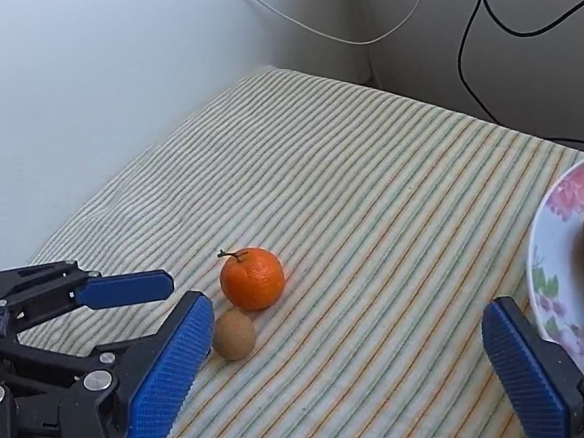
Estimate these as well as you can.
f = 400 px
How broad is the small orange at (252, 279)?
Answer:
37 millimeters
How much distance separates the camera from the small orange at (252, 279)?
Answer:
216 millimeters
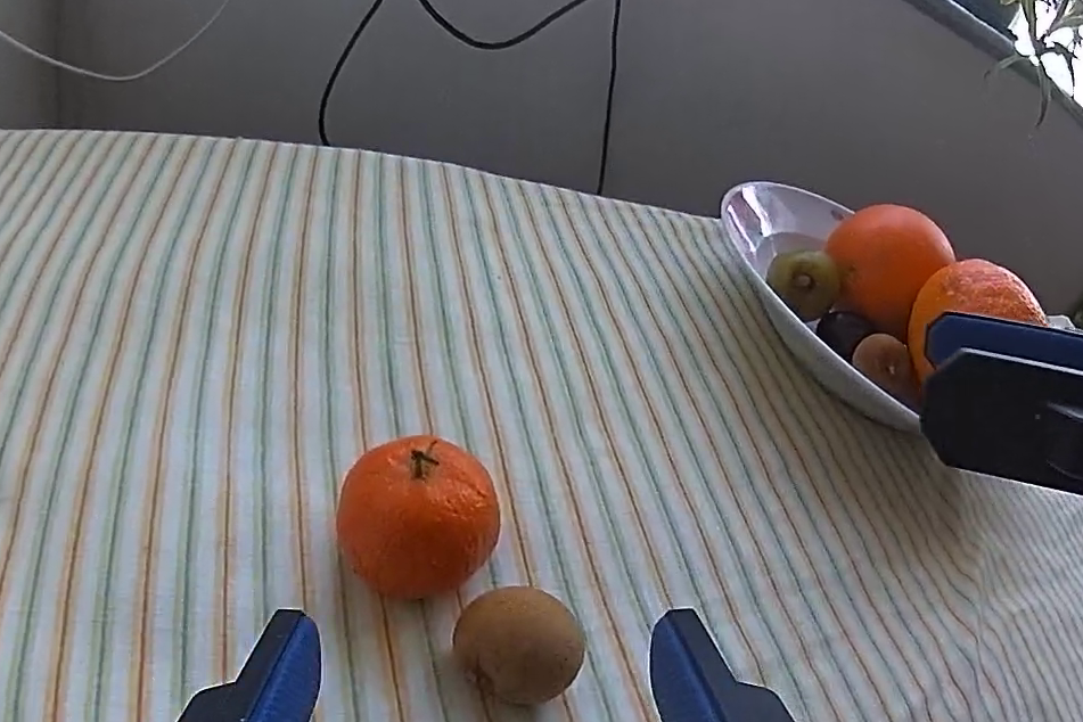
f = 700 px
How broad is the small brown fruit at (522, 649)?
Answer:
27 millimeters
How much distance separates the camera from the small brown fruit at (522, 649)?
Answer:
137 millimeters
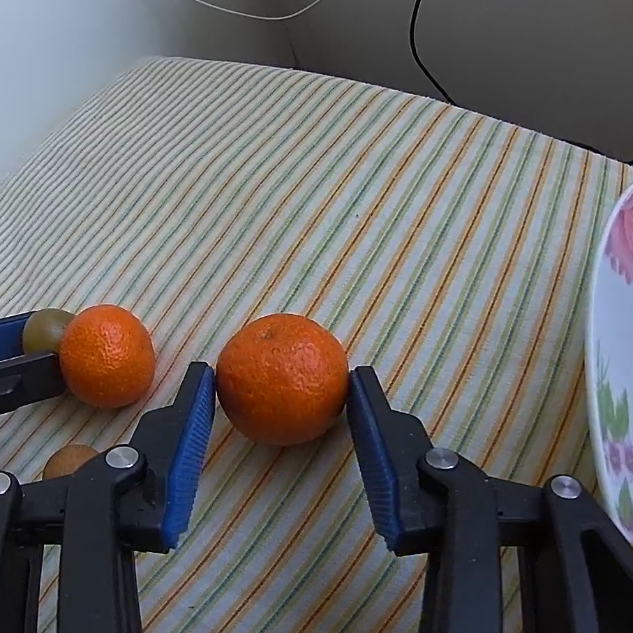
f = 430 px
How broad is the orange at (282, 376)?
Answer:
36 millimeters
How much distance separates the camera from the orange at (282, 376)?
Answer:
107 millimeters
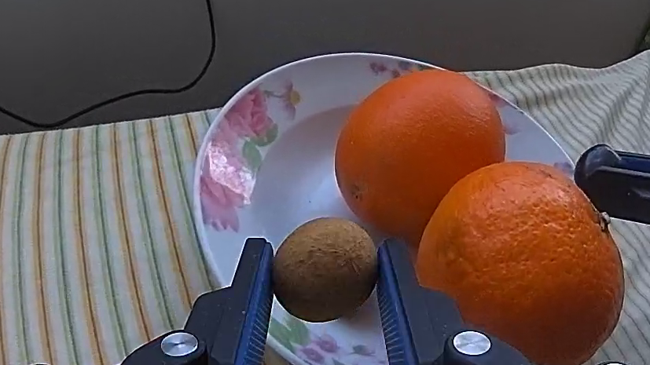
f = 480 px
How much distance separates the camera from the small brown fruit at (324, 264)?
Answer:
108 millimeters
